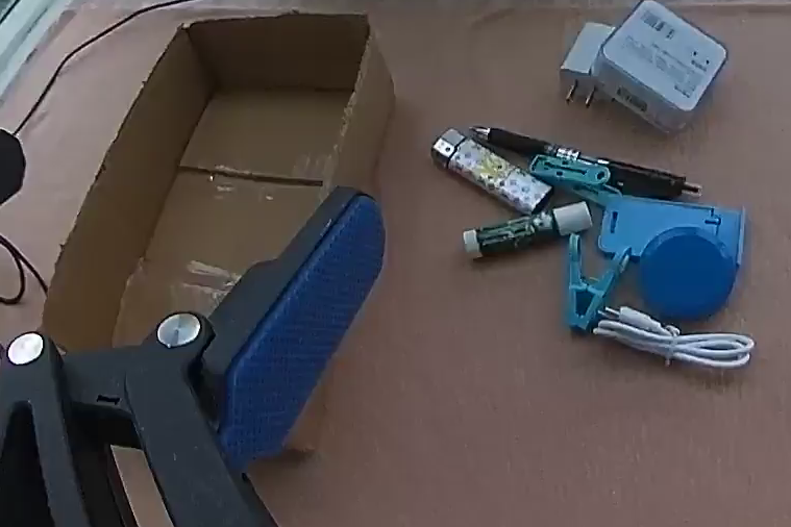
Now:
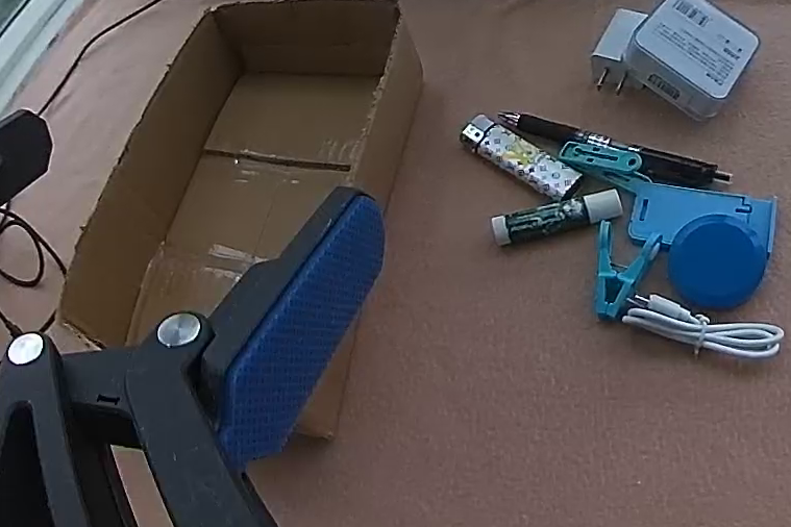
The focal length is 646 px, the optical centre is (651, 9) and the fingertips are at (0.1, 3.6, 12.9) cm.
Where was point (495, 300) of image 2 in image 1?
[468, 313]
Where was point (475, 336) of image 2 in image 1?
[450, 350]
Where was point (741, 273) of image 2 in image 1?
[711, 284]
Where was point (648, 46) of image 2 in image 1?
[616, 59]
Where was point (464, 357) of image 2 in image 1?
[439, 371]
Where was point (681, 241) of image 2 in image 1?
[650, 252]
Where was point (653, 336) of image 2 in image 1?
[625, 348]
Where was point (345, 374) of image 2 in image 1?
[326, 388]
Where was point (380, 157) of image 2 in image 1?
[353, 173]
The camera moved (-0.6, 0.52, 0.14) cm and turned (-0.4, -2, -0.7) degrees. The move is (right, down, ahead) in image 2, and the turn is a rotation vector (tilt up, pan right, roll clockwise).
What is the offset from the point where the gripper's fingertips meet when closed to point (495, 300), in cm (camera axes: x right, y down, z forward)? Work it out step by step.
Match in image 1: (468, 313)
Lens distortion: too large to triangulate
Estimated depth ≈ 30.3 cm
Right of the camera ≈ -8.0 cm
Down from the camera ≈ 15.0 cm
Offset = (right, down, depth) - fingertips = (-8.0, 15.0, 30.3) - (0.1, 3.6, 12.9) = (-8.1, 11.4, 17.4) cm
Is that point where the fingertips would close? no
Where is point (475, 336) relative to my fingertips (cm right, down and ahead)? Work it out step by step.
Match in image 1: (450, 350)
Lens distortion: too large to triangulate
Estimated depth ≈ 28.6 cm
Right of the camera ≈ -8.8 cm
Down from the camera ≈ 16.4 cm
Offset = (right, down, depth) - fingertips = (-8.8, 16.4, 28.6) - (0.1, 3.6, 12.9) = (-8.9, 12.8, 15.7) cm
Is that point where the fingertips would close? no
